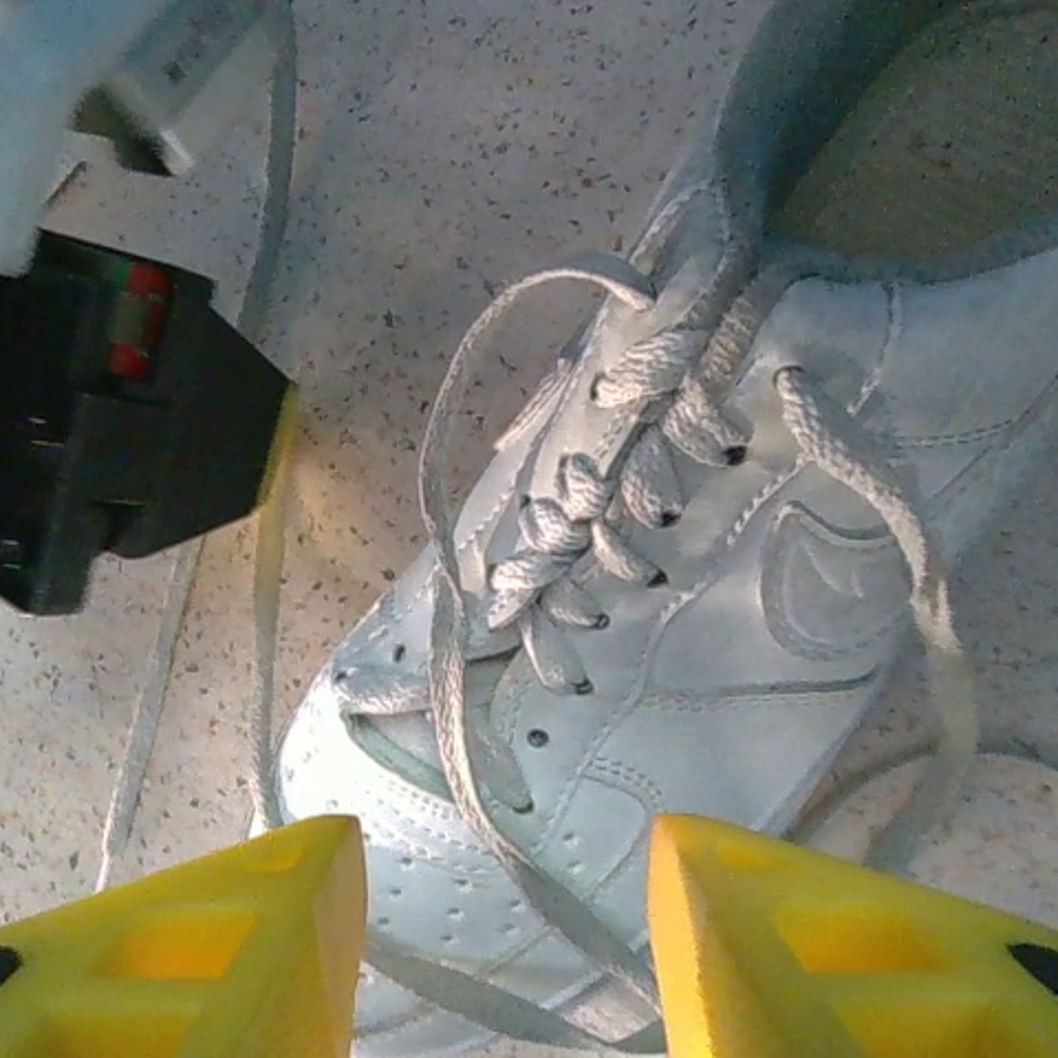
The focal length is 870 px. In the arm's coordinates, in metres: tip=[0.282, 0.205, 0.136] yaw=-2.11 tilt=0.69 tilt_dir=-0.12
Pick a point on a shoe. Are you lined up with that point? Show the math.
Shoe: pixel (926, 210)
Going straight down, the gripper lands at: (628, 783)
Error right in the picture ≈ 0.064 m
Error up in the picture ≈ 0.117 m
Picture right, in the arm's axes = (cos(yaw), sin(yaw)) = (cos(-2.11), sin(-2.11)) = (-0.513, -0.858)
Picture up, in the arm's axes = (-sin(yaw), cos(yaw)) = (0.858, -0.513)
Move = error right × picture right + error up × picture up = 0.064 × (-0.513, -0.858) + 0.117 × (0.858, -0.513) = (0.068, -0.115) m
New position = tip + move = (0.282, 0.205) + (0.068, -0.115) = (0.350, 0.090) m
Distance to move = √(0.068² + (-0.115)²) = 0.134 m
Lined up (within 0.02 m)? 0.134 ≥ 0.02, so no
